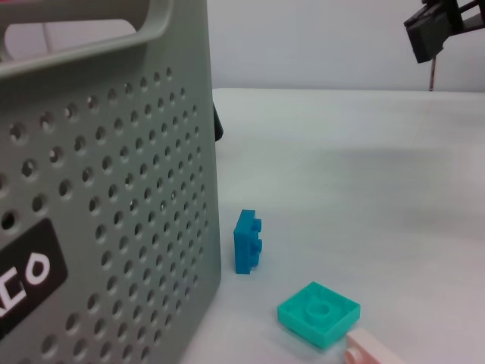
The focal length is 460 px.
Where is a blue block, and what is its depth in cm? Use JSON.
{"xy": [248, 243], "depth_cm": 29.2}
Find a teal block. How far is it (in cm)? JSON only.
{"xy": [318, 312], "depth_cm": 24.5}
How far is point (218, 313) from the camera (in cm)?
26.8
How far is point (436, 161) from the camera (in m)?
0.454
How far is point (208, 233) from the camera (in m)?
0.246
